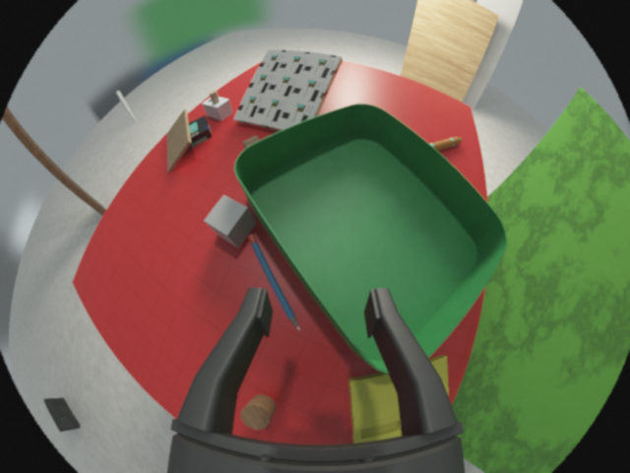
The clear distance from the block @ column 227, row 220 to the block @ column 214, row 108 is 24.9 cm.
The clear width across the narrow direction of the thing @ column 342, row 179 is 24.5 cm.
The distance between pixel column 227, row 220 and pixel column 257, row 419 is 22.3 cm.
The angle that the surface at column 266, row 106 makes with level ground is 35°.
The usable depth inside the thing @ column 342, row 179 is 6.6 cm.
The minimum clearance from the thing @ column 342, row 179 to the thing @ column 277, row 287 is 1.7 cm.
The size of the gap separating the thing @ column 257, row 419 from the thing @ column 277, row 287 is 9.2 cm.
